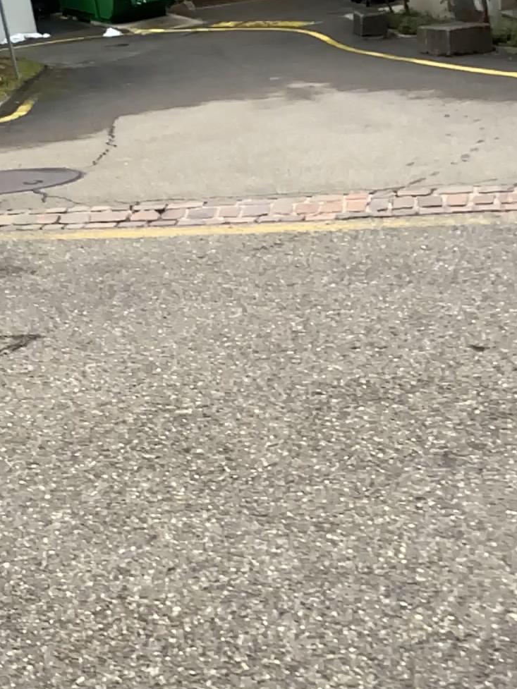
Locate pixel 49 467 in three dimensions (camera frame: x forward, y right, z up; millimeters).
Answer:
(3277, -610, -361)

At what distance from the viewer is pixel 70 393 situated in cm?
378

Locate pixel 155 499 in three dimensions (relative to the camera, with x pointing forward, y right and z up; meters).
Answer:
(3.05, -0.28, -0.42)

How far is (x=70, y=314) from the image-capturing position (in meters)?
4.54

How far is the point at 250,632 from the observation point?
2454 millimetres

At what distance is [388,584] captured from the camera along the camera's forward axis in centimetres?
258

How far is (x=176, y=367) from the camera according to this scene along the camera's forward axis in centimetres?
392

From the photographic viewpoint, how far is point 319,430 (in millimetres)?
3357

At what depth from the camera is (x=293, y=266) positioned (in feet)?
16.0

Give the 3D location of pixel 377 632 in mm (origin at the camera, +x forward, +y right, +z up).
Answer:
(2414, 260, -627)

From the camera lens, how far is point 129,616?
2553mm

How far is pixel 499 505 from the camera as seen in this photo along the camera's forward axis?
286 cm
